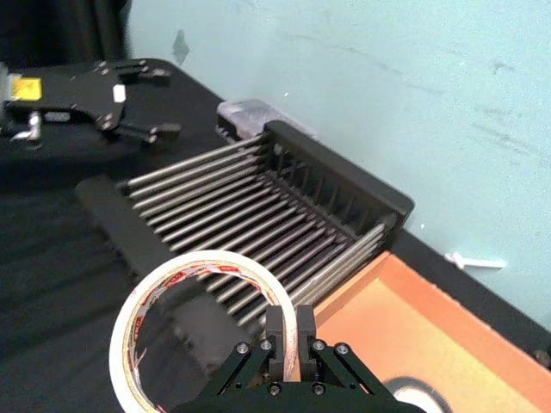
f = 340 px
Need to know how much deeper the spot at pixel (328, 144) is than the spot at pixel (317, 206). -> 9.4 centimetres behind.
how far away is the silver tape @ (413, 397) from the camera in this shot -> That's 26.8 centimetres.
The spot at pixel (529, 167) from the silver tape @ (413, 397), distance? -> The distance is about 25.1 centimetres.
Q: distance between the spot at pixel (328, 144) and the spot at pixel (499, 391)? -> I'd say 37.2 centimetres.
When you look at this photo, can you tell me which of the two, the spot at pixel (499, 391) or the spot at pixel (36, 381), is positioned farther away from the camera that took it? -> The farther one is the spot at pixel (499, 391).
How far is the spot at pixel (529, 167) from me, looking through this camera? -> Close to 33.7 centimetres.
